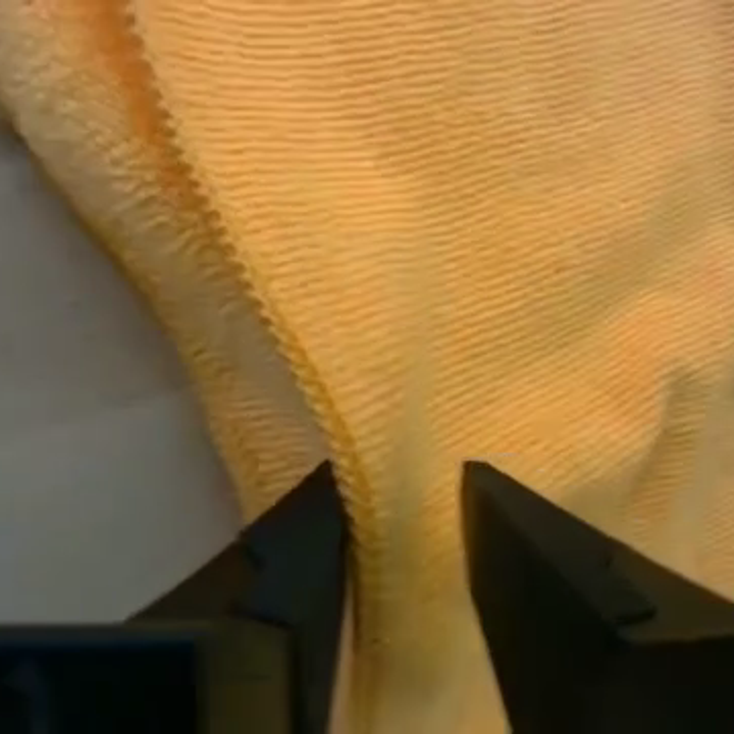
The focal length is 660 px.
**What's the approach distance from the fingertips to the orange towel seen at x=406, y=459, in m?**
0.006

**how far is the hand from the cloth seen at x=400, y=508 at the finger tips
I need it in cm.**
0.4

